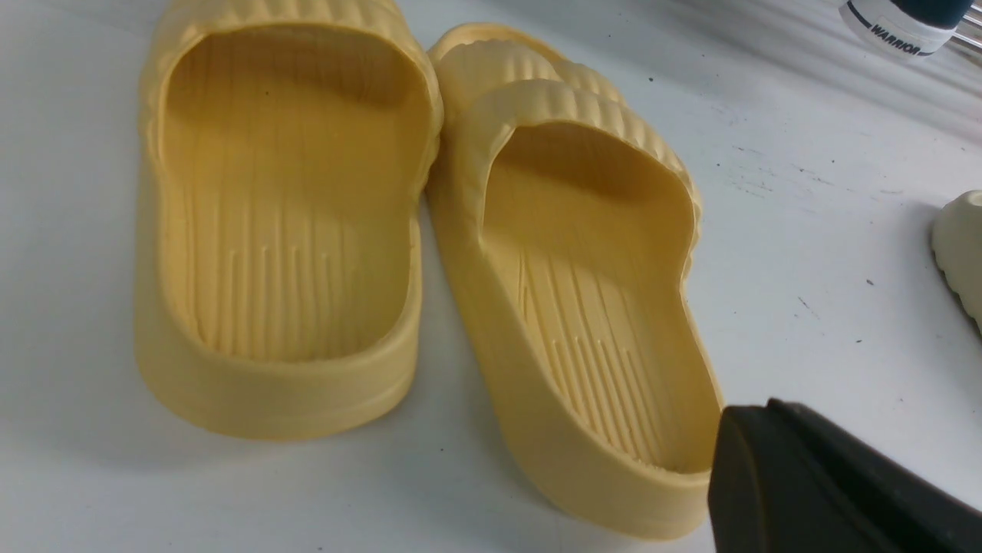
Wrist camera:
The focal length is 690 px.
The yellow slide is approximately 9.4 cm in width.
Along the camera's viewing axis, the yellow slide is 25.8 cm out.
